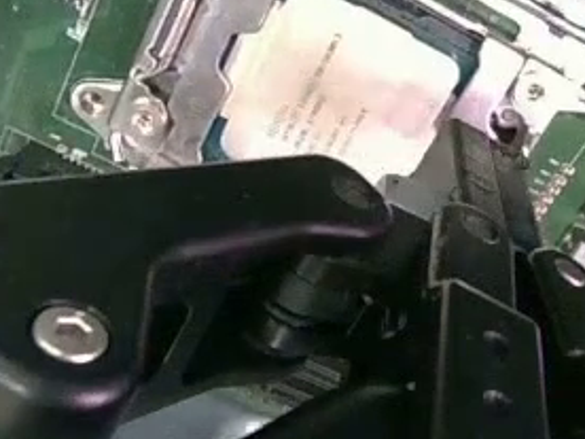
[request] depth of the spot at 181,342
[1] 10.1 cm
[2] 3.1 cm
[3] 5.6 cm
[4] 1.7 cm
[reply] 1
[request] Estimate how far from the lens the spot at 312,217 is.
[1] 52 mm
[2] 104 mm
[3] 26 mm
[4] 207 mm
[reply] 2
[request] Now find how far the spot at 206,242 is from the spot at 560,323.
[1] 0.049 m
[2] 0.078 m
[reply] 1
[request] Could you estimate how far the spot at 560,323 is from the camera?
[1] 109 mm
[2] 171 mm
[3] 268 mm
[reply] 1
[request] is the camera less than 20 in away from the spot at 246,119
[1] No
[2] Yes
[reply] 2
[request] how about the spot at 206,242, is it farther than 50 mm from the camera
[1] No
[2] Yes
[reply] 2
